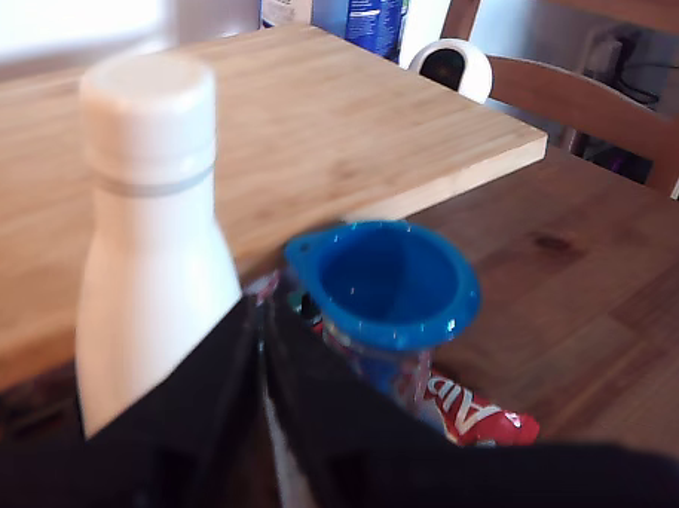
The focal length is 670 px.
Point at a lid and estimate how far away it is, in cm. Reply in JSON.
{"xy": [146, 101], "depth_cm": 19.3}
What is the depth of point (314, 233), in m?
0.361
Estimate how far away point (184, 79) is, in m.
0.207
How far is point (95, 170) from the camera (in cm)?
20.7
